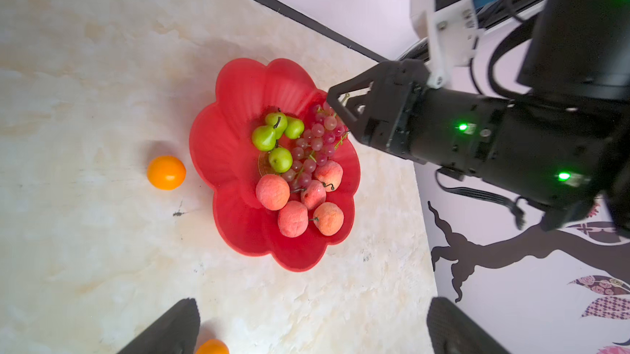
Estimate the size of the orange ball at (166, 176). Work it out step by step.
Actual span: about 3.1 cm
Edges: (166, 155), (166, 189)
Apparent span = 189 - 155 = 34 px
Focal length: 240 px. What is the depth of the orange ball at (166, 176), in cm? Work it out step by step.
Distance from the camera = focal length * actual span / apparent span = 240 * 3.1 / 34 = 21.9 cm
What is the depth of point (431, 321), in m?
0.095
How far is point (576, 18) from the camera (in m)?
0.121
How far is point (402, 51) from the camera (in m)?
0.681
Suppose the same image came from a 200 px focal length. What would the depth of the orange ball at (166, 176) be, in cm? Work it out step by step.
Distance from the camera = focal length * actual span / apparent span = 200 * 3.1 / 34 = 18.2 cm
